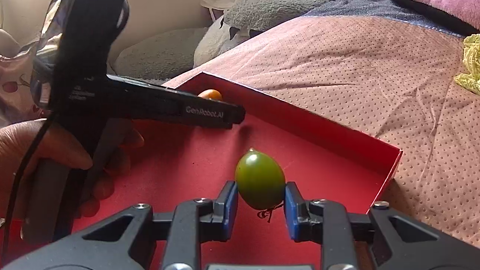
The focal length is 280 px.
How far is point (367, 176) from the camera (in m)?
0.209
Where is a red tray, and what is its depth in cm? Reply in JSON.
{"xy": [332, 161], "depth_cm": 22.8}
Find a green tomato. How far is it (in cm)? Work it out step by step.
Location: (260, 179)
Endpoints: (239, 160), (280, 202)
Span in pixels = sqrt((280 - 239)**2 + (202 - 160)**2) = 59 px
Real span ~ 2.9 cm
Distance from the camera = focal length * real span / span in pixels = 280 * 2.9 / 59 = 13.8 cm
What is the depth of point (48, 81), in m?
0.122
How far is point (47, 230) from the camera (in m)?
0.140
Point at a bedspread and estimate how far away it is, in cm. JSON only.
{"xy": [476, 174], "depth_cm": 18.2}
